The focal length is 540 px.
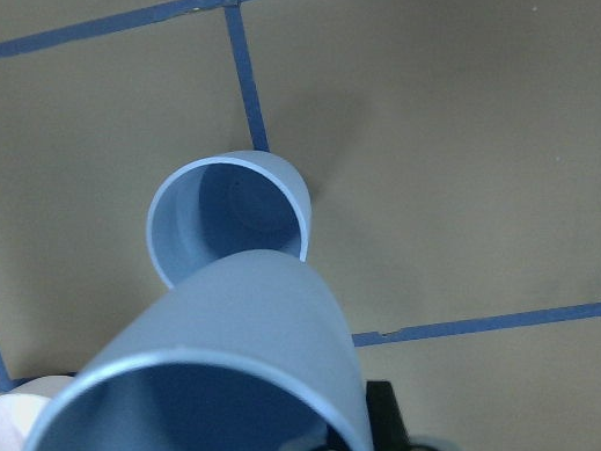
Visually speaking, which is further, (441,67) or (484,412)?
(484,412)

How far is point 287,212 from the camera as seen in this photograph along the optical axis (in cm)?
35.5

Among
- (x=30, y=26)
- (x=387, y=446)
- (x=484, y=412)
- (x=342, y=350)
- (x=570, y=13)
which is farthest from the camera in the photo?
(x=484, y=412)

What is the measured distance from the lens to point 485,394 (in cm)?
37.1

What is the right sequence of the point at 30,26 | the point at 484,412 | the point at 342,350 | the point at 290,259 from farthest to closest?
1. the point at 484,412
2. the point at 30,26
3. the point at 290,259
4. the point at 342,350

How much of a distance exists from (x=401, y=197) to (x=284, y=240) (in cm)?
8.1

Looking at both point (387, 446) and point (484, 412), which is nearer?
point (387, 446)

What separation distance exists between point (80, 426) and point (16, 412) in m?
0.328

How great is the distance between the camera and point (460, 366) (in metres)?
0.368

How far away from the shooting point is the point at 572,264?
1.114 feet

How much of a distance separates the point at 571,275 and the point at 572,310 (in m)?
0.025

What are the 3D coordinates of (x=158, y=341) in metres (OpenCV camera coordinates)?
(-0.033, 0.027, 0.125)

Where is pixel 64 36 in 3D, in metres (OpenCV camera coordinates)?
(-0.150, -0.120, 0.345)

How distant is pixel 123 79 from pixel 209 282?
0.755 ft

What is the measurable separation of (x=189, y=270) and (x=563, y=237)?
0.231 m

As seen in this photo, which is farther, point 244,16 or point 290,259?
point 244,16

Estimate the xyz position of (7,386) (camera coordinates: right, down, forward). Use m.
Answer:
(-0.229, 0.126, 0.427)

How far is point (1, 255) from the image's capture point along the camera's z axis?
395 mm

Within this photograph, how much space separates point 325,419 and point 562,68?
0.907ft

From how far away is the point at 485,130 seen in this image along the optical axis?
32.5 centimetres

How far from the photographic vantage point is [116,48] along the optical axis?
34.3cm

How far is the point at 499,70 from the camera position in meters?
0.315

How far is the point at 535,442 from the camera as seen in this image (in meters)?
0.375
